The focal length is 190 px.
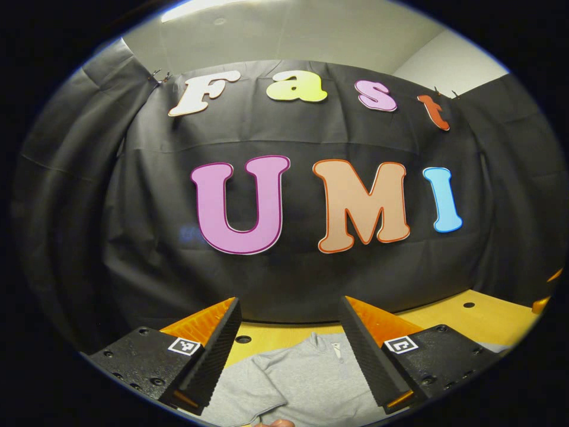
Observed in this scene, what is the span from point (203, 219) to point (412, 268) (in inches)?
27.84

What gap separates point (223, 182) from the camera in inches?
21.79

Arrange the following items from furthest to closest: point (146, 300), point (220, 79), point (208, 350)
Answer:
point (220, 79), point (146, 300), point (208, 350)

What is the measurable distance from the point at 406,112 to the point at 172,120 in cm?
93.7

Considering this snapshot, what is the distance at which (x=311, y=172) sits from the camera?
546 millimetres

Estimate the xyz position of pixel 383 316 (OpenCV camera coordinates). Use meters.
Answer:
(0.064, 0.077, 0.095)

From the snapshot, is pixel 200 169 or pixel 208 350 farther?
pixel 200 169

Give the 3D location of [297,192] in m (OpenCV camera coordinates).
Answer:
(0.036, -0.069, 0.541)

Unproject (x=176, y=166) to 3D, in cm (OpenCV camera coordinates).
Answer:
(-36.7, -18.2, 55.6)

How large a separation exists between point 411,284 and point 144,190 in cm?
100.3

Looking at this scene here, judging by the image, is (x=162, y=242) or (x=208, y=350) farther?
(x=162, y=242)

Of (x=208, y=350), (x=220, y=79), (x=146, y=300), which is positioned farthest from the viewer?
(x=220, y=79)

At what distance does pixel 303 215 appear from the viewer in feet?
1.761

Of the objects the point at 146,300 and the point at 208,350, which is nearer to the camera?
the point at 208,350

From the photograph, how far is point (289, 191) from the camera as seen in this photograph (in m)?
0.542

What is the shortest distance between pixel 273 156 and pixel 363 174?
281 millimetres

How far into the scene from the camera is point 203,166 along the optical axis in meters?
0.554

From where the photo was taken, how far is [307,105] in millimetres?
574

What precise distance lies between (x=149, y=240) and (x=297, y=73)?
918mm

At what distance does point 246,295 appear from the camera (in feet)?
1.791

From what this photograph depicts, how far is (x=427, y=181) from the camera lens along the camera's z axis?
532mm

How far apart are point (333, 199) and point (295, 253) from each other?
209 mm

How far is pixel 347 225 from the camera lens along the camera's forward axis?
0.534m
